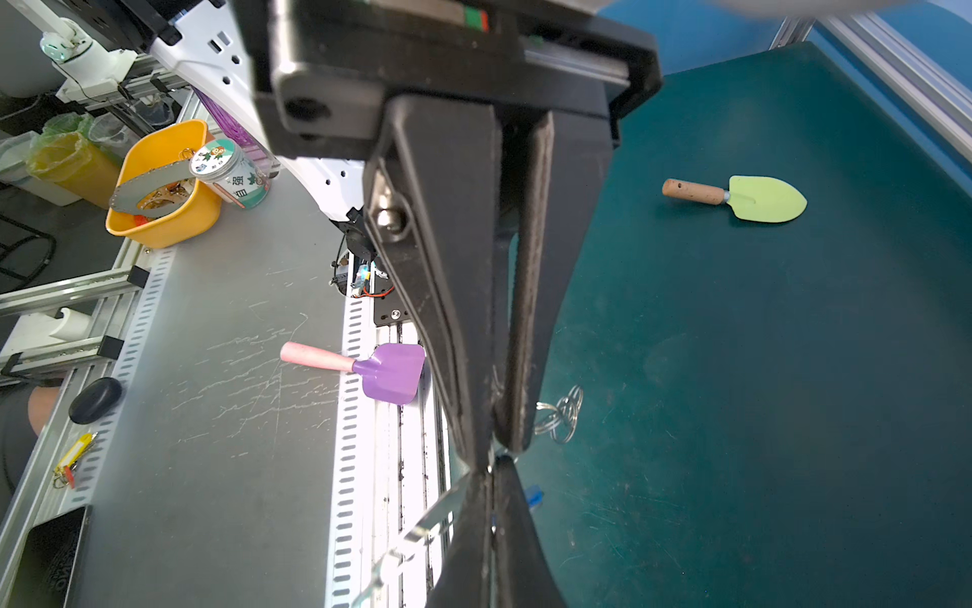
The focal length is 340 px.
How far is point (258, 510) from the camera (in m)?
0.405
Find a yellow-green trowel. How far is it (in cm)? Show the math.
Location: (764, 199)
Edge pixels: (662, 190), (806, 203)
Apparent span = √((806 - 662)² + (203 - 190)²) = 145 px
Real span ≈ 19.8 cm
Distance from the camera = focal length · real span / apparent span = 340 · 19.8 / 145 = 46.4 cm
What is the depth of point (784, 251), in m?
0.452
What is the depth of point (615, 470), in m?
0.372
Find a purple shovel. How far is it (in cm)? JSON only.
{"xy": [390, 372], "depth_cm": 43.8}
